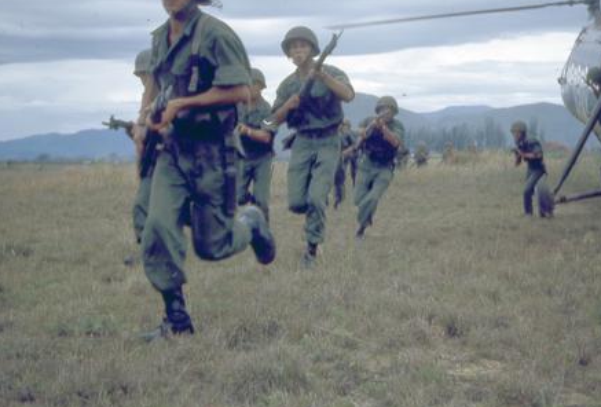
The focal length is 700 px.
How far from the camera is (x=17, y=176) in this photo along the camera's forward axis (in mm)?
32489

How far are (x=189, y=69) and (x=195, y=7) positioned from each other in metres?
0.48

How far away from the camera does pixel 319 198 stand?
786cm

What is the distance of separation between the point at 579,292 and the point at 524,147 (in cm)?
644

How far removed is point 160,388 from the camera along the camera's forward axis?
3.96 metres

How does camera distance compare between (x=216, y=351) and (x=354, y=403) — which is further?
(x=216, y=351)

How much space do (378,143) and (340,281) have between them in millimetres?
3617

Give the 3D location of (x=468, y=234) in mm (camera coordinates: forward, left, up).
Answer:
(10160, -2460, -454)

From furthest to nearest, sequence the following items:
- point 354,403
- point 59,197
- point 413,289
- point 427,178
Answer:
point 427,178 → point 59,197 → point 413,289 → point 354,403

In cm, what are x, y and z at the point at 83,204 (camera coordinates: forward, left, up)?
(1665, 515, -2)

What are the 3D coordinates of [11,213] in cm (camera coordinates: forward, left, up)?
(1449, 595, -21)

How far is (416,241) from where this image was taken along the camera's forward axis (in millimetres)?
9672

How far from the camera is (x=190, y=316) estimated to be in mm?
5361

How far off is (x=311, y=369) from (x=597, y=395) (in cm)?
168

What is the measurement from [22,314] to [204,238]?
1.94 m

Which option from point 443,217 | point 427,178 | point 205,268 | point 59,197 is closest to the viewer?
point 205,268

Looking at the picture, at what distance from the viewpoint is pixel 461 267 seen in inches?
294

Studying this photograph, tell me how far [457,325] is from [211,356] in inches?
75.5

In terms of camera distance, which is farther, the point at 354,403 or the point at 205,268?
the point at 205,268

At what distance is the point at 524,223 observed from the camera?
36.5ft

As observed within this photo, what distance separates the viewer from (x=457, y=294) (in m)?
6.22

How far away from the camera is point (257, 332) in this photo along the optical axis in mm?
5091
